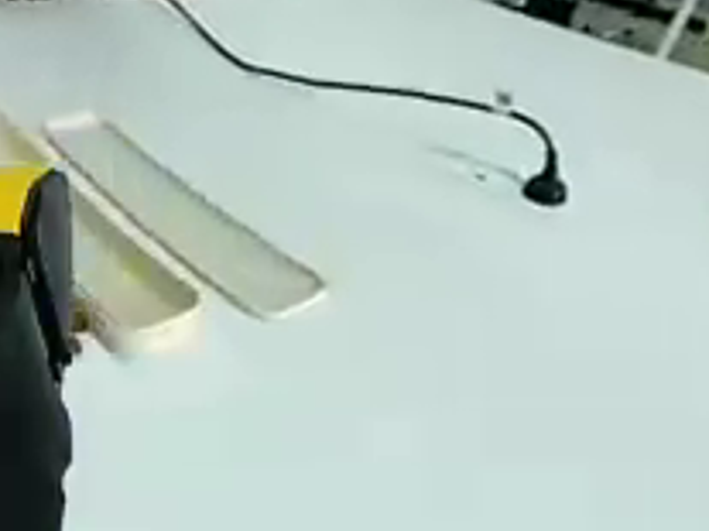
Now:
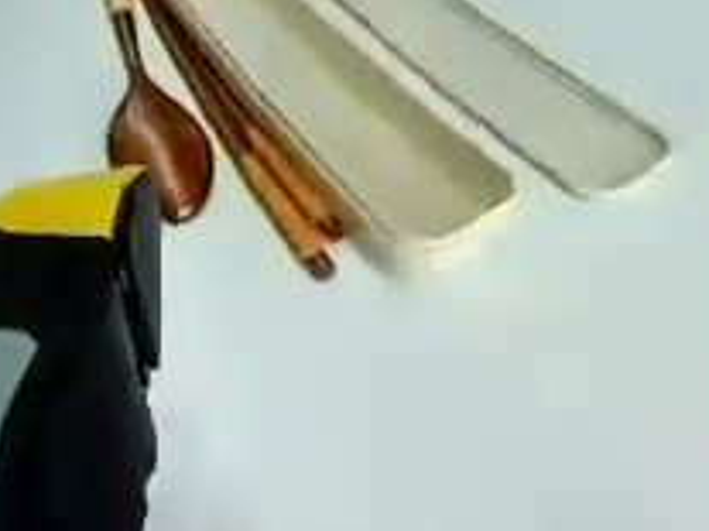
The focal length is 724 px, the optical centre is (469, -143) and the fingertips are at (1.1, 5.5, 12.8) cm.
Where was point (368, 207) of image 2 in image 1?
[102, 308]
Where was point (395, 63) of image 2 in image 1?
[123, 218]
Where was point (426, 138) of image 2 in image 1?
[142, 268]
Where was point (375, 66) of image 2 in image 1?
[106, 218]
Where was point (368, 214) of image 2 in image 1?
[102, 312]
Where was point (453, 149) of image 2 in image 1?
[160, 275]
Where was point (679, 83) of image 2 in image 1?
[339, 239]
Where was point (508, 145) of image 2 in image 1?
[201, 276]
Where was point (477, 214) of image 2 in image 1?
[172, 315]
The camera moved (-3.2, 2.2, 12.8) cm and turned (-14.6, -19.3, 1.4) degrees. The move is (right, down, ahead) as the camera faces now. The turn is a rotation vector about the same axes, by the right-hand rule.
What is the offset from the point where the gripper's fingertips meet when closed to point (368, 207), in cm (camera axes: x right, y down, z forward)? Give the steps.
Same point in image 1: (102, 308)
Lens distortion: too large to triangulate
Depth: about 21.8 cm
Right of the camera: about -3.3 cm
Down from the camera: about 11.6 cm
Offset = (right, down, depth) - fingertips = (-3.3, 11.6, 21.8) - (1.1, 5.5, 12.8) = (-4.4, 6.1, 9.0) cm
Would the fingertips close on that exact spot? no
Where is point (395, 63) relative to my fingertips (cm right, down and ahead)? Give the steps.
Same point in image 1: (123, 218)
Lens distortion: too large to triangulate
Depth: about 32.8 cm
Right of the camera: about -3.5 cm
Down from the camera: about 9.6 cm
Offset = (right, down, depth) - fingertips = (-3.5, 9.6, 32.8) - (1.1, 5.5, 12.8) = (-4.6, 4.1, 20.0) cm
Would the fingertips close on that exact spot? no
